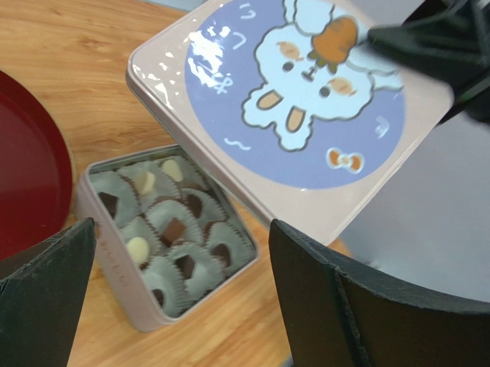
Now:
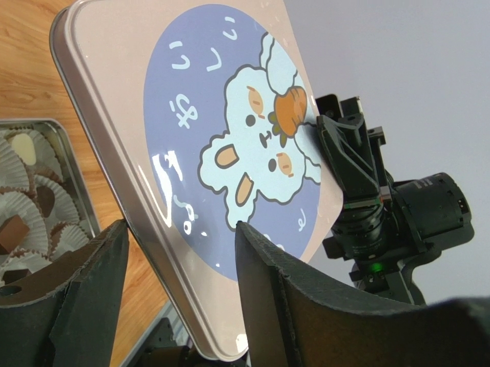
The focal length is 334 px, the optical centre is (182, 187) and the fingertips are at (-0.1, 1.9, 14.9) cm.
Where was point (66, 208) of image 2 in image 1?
[213, 210]
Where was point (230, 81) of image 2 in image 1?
[258, 47]
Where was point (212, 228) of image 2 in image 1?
[266, 152]
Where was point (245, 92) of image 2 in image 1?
[276, 48]
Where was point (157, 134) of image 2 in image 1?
[201, 106]
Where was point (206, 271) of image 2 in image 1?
[265, 182]
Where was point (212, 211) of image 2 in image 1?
[263, 141]
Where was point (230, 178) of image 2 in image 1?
[277, 114]
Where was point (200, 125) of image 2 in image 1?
[237, 87]
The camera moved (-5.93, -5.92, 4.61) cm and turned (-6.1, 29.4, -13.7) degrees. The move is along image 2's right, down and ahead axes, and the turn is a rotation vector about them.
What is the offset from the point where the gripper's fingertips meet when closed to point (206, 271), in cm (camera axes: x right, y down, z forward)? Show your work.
In image 1: (265, 182)
Lens distortion: small
Without the rotation = (265, 182) rotated by (6.1, -29.4, 13.7) degrees = (94, 145)
Shift in y = 145 - 271 = -126 px
Pixels from centre = 145 - 187 = -42 px
Depth = (focal length * move down - pixels from centre * move ahead) / shift = (334 * (-5.92) - (-42) * 4.61) / (-126) = (-1977.28 - (-193.62)) / (-126) = -1783.66 / (-126) = 14.2 cm
Right of the camera = (x - centre x) * depth / focal length = (206 - 182) * 14.2 / 334 = 1.0 cm
Down from the camera = (y - centre y) * depth / focal length = (271 - 187) * 14.2 / 334 = 3.6 cm
Offset = (right, down, depth) - fingertips = (1.0, 3.6, 14.2) - (-0.1, 1.9, 14.9) = (1.1, 1.7, -0.7) cm
Is that point where the fingertips would close? yes
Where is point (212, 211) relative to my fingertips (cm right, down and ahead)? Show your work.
In image 1: (263, 141)
Lens distortion: small
Without the rotation = (263, 141) rotated by (6.1, -29.4, 13.7) degrees = (103, 104)
Shift in x = 103 - 212 = -109 px
Pixels from centre = 103 - 182 = -79 px
Depth = (focal length * move right - pixels from centre * move ahead) / shift = (334 * (-5.93) - (-79) * 4.61) / (-109) = (-1980.62 - (-364.19)) / (-109) = -1616.43 / (-109) = 14.8 cm
Right of the camera = (x - centre x) * depth / focal length = (212 - 182) * 14.8 / 334 = 1.3 cm
Down from the camera = (y - centre y) * depth / focal length = (211 - 187) * 14.8 / 334 = 1.1 cm
Offset = (right, down, depth) - fingertips = (1.3, 1.1, 14.8) - (-0.1, 1.9, 14.9) = (1.4, -0.8, -0.1) cm
Is that point where the fingertips would close? maybe
